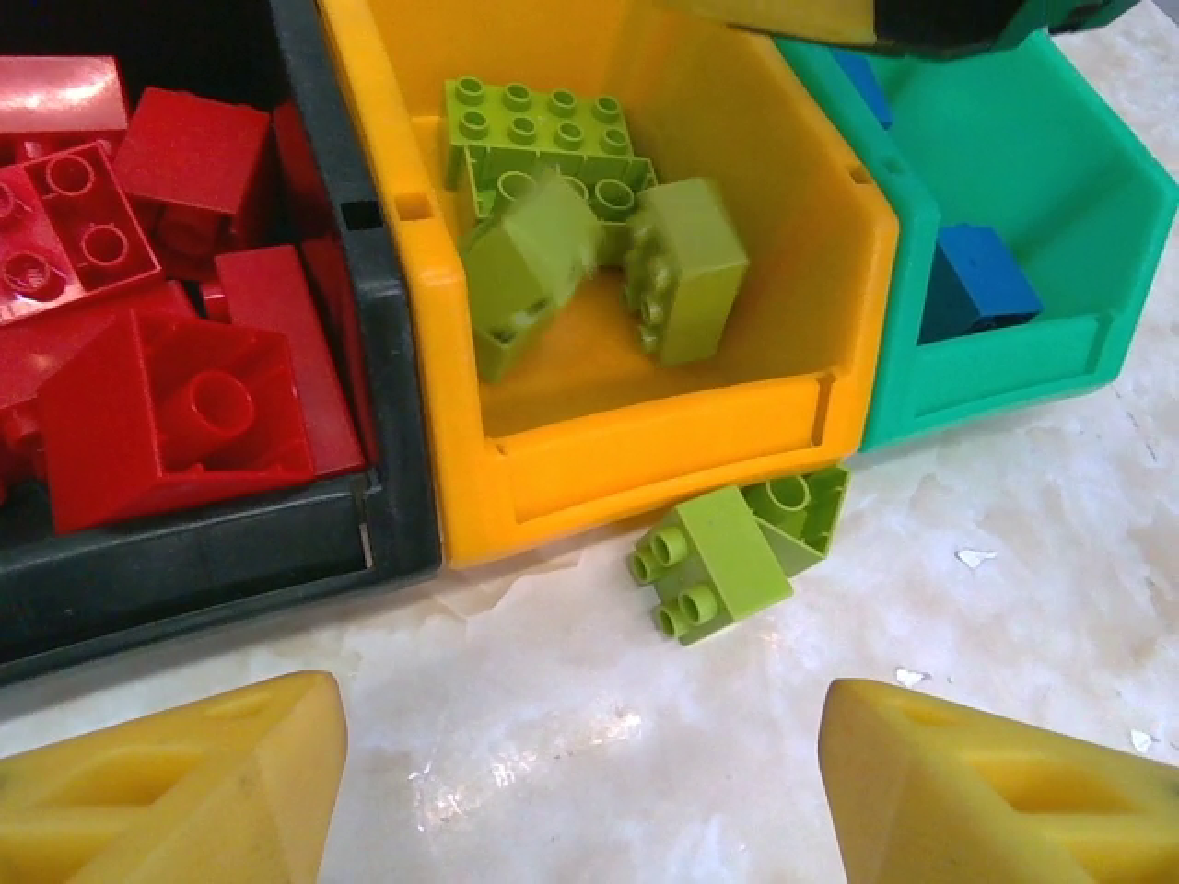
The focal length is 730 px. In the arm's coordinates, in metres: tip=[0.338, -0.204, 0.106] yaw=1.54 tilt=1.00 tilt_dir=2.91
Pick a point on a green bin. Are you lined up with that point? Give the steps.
Green bin: at (995, 378)
Going straight down, the gripper lands at: (469, 777)
Gap right in the picture ≈ 0.146 m
Gap up in the picture ≈ 0.112 m
Picture right, in the arm's axes = (cos(yaw), sin(yaw)) = (cos(1.54), sin(1.54)) = (0.031, 1.000)
Picture up, in the arm's axes = (-sin(yaw), cos(yaw)) = (-1.000, 0.031)
Move = gap right * picture right + gap up * picture up = 0.146 * (0.031, 1.000) + 0.112 * (-1.000, 0.031) = (-0.107, 0.149) m
Goal = tip + move = (0.338, -0.204) + (-0.107, 0.149) = (0.231, -0.055) m
Length of the move = sqrt((-0.107)^2 + 0.149^2) = 0.183 m
Lined up (within 0.02 m)? 0.183 >= 0.02, so no
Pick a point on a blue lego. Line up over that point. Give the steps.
Blue lego: at (977, 277)
Going straight down, the gripper lands at: (469, 777)
Gap right in the picture ≈ 0.155 m
Gap up in the picture ≈ 0.158 m
Picture right, in the arm's axes = (cos(yaw), sin(yaw)) = (cos(1.54), sin(1.54)) = (0.031, 1.000)
Picture up, in the arm's axes = (-sin(yaw), cos(yaw)) = (-1.000, 0.031)
Move = gap right * picture right + gap up * picture up = 0.155 * (0.031, 1.000) + 0.158 * (-1.000, 0.031) = (-0.153, 0.160) m
Goal = tip + move = (0.338, -0.204) + (-0.153, 0.160) = (0.185, -0.044) m
Length of the move = sqrt((-0.153)^2 + 0.160^2) = 0.221 m
Lined up already (within 0.02 m)? 0.221 >= 0.02, so no
